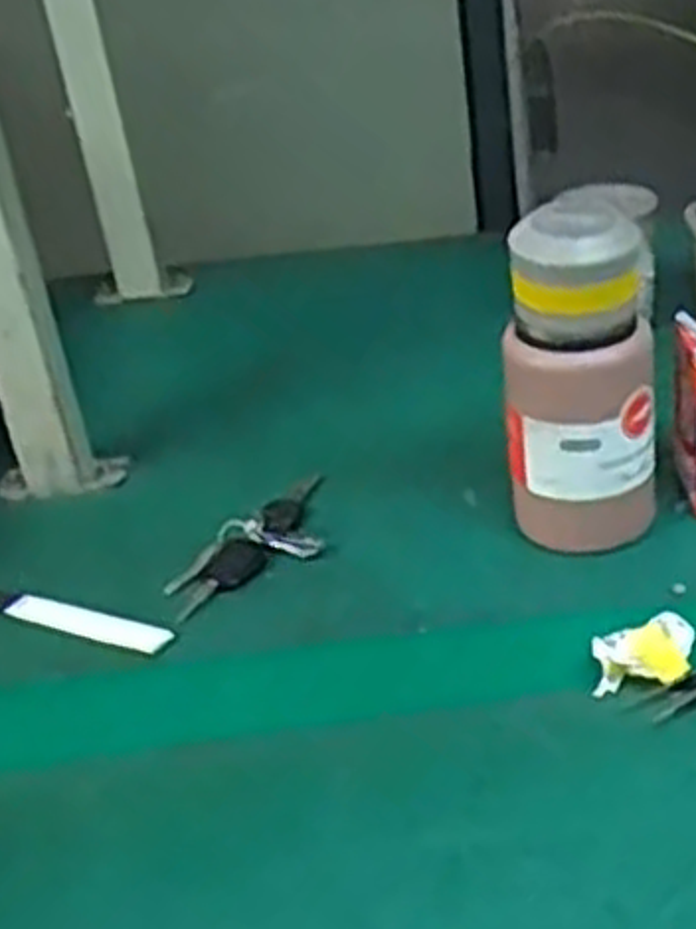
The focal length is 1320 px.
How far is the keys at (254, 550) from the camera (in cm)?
84.3
